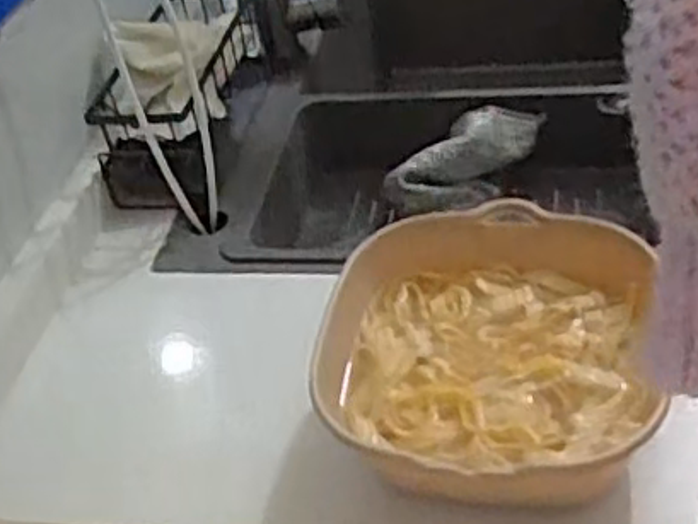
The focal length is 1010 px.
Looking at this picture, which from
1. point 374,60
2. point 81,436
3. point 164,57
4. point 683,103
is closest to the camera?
point 683,103

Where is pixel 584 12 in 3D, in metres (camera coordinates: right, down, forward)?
(0.317, -0.335, 1.338)

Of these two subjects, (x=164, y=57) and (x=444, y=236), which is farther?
(x=164, y=57)

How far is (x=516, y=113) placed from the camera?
3.085 ft

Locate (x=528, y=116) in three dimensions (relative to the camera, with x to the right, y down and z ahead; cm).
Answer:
(16.9, -13.7, 94.2)

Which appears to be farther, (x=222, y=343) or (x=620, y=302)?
(x=222, y=343)

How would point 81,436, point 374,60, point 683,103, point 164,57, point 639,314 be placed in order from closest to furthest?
1. point 683,103
2. point 639,314
3. point 81,436
4. point 164,57
5. point 374,60

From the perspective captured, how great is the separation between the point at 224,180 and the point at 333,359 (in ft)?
1.186

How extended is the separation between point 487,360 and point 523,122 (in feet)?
1.213

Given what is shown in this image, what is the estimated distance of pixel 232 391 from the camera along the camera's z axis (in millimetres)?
805

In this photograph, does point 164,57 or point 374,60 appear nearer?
point 164,57

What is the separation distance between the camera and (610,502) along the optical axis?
59.2 cm

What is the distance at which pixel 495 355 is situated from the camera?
0.642m

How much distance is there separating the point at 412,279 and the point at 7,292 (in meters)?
0.300

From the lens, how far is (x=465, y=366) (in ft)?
2.095

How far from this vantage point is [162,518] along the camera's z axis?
722 mm

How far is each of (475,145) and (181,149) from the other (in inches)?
10.84

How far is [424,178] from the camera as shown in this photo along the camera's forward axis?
943mm

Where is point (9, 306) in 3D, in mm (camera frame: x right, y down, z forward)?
(-249, 32, 749)

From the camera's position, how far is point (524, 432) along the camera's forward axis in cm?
59.6

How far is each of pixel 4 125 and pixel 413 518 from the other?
426 mm

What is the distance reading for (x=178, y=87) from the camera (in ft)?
2.871

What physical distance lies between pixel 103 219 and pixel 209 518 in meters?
0.278
